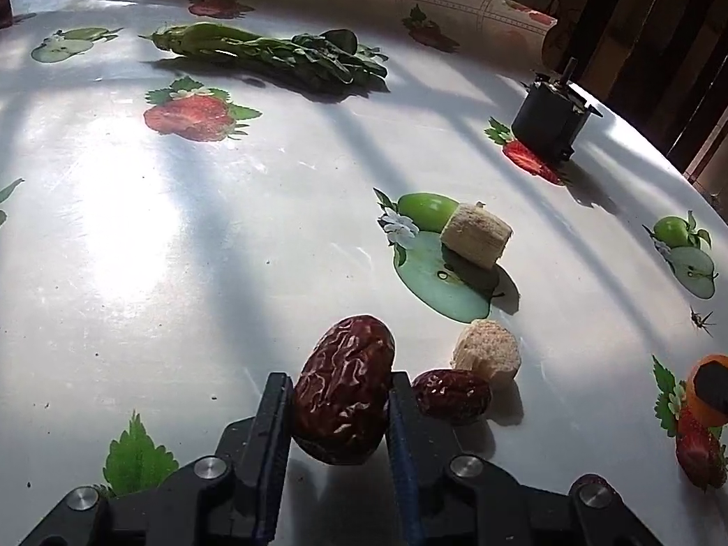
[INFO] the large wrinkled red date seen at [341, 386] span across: 25 mm
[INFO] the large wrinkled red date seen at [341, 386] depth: 108 mm
